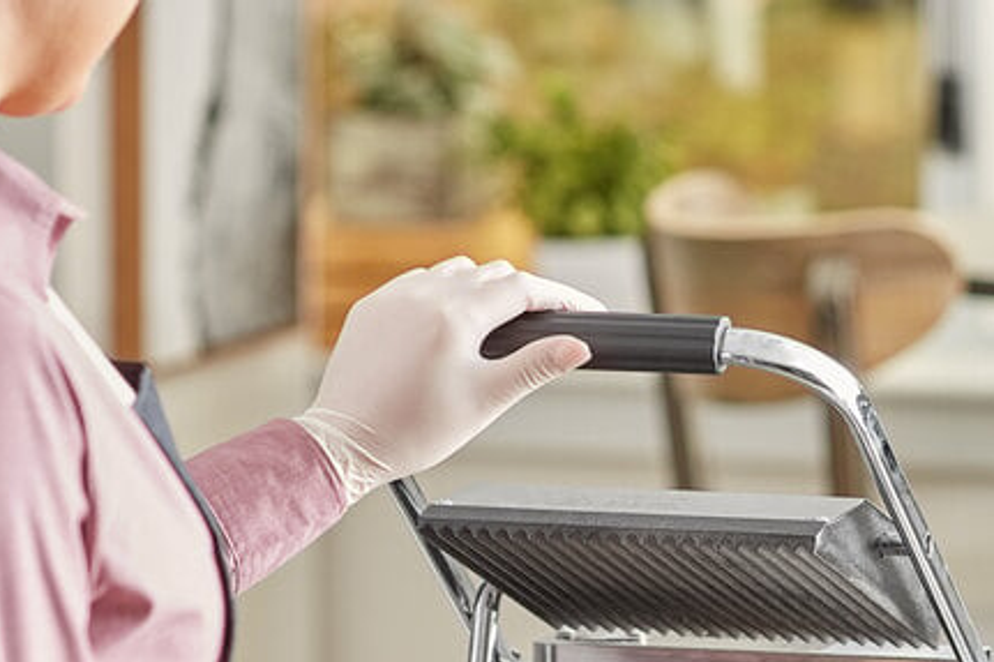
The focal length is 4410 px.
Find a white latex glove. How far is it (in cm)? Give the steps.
Position in the image: (432, 367)
Edge pixels: (321, 446), (563, 284)
Span in pixels = √((563 − 321)² + (446 − 284)²) = 291 px
Actual span ≈ 14.2 cm
Distance = focal length × actual span ÷ span in pixels = 4410 × 14.2 ÷ 291 = 215.2 cm
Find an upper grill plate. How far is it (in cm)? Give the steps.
Position in the image: (693, 561)
Edge pixels: (420, 529), (923, 593)
Span in pixels = √((923 − 420)² + (593 − 529)²) = 507 px
Actual span ≈ 26.4 cm
Distance = focal length × actual span ÷ span in pixels = 4410 × 26.4 ÷ 507 = 229.6 cm
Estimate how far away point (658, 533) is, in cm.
225.1
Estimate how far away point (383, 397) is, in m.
2.137
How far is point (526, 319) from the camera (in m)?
2.171
